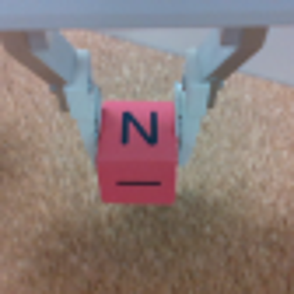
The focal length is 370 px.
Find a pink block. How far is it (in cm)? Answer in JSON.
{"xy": [138, 159], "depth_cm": 17.0}
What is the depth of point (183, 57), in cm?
30.1
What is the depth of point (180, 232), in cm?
20.5
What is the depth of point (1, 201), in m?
0.22
